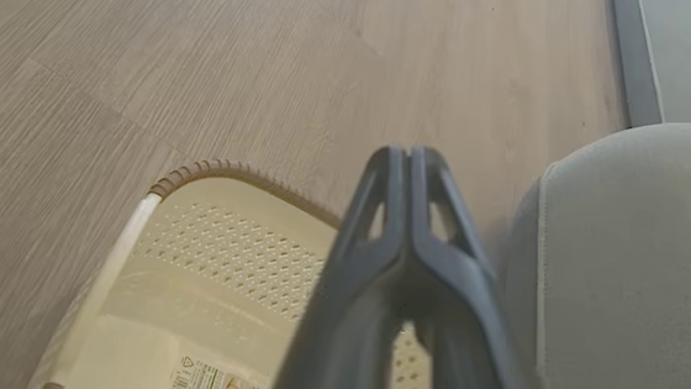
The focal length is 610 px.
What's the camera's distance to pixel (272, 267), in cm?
The depth is 52.8 cm.
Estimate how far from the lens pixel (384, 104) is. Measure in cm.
Its depth is about 81.5 cm.
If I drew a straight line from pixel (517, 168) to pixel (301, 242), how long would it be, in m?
roughly 0.584 m
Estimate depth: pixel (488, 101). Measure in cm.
Roughly 98.9 cm.
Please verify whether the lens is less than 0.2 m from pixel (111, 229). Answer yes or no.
no
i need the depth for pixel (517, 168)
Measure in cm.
Pixel (517, 168) sits about 98.2 cm away.
